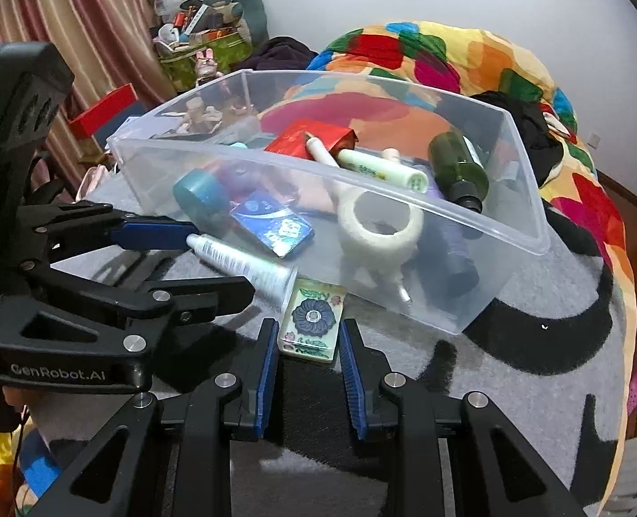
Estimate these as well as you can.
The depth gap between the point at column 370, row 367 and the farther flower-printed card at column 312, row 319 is four centimetres.
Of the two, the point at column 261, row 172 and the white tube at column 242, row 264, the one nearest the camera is the point at column 261, row 172.
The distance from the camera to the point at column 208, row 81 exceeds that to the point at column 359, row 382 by eighty-one centimetres.
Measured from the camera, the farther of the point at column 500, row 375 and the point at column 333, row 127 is the point at column 333, row 127.
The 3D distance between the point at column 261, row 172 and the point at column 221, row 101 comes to nineteen centimetres.
